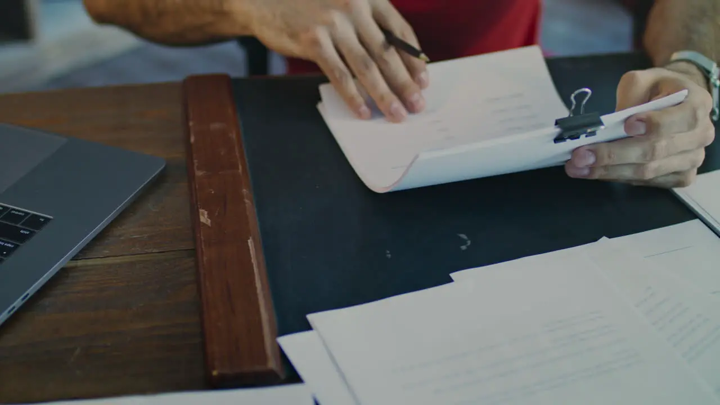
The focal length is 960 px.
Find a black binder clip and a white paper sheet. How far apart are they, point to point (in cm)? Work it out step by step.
Black binder clip: pixel (579, 122), depth ≈ 67.6 cm
White paper sheet: pixel (507, 346), depth ≈ 59.1 cm
Offset in the image plane ≈ 15.9 cm
Depth offset = 67.6 − 59.1 = 8.5 cm
Total distance = √(offset in the image plane² + depth offset²) = √(15.9² + 8.5²) = 18.0 cm
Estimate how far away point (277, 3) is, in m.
0.822
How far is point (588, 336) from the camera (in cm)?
60.1
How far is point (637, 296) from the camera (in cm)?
63.2
